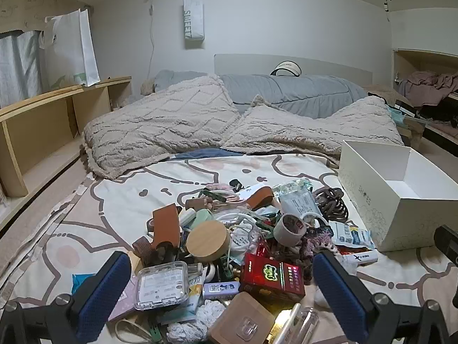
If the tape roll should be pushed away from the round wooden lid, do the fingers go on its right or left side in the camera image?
left
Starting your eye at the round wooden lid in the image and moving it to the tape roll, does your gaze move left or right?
right
